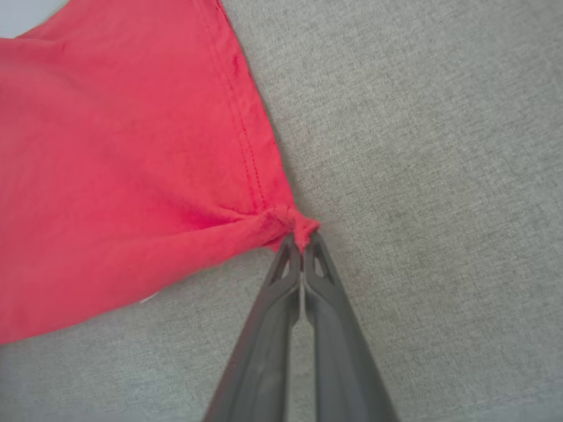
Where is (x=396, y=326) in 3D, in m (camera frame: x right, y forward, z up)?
(0.048, 0.111, -0.048)

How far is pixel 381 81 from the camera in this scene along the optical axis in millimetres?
135

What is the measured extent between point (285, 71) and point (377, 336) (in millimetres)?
139

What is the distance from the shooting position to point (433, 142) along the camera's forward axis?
0.119m

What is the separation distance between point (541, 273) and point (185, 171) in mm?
173

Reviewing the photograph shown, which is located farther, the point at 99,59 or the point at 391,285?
the point at 99,59

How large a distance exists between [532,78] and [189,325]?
0.630ft

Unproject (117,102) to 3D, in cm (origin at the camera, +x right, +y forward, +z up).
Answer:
(-10.1, 19.2, 6.7)

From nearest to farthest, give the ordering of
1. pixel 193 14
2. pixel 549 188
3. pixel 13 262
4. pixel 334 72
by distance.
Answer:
pixel 549 188 < pixel 334 72 < pixel 193 14 < pixel 13 262

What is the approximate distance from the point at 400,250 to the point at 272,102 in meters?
0.100

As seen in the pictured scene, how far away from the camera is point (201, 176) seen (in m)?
0.162

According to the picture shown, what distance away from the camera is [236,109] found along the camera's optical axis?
163 mm

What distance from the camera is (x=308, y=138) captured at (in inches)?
5.56

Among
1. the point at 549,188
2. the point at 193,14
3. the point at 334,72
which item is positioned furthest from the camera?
the point at 193,14

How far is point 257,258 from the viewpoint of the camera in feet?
0.471

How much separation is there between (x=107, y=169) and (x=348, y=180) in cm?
15.0

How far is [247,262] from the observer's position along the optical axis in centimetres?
14.4

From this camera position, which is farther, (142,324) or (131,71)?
(131,71)

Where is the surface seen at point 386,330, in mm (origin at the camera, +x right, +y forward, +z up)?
(44, 112, -50)

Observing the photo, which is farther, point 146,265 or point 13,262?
point 13,262

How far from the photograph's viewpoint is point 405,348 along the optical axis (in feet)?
0.358

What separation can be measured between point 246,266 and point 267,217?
28 mm

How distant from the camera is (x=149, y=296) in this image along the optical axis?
6.51 inches
